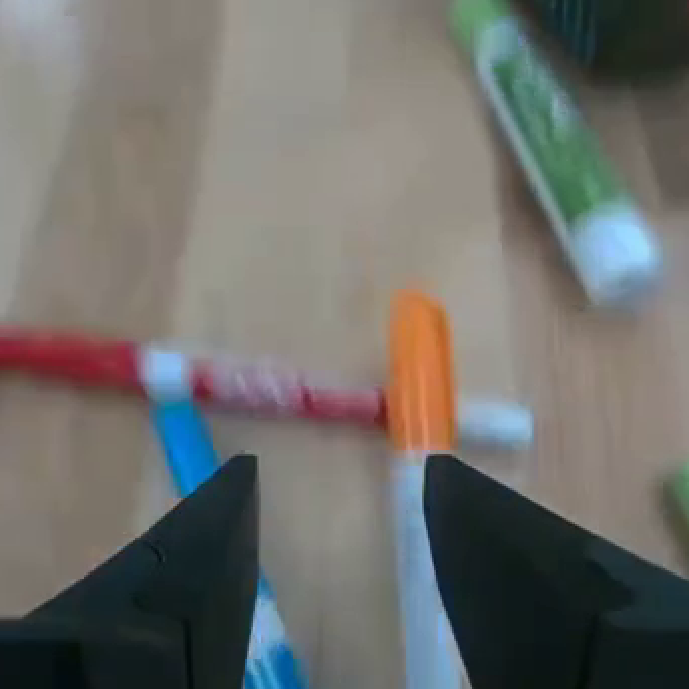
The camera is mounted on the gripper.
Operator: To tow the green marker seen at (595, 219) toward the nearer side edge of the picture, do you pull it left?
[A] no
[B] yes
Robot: A
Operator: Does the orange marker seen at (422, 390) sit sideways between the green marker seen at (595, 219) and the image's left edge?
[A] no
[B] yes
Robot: B
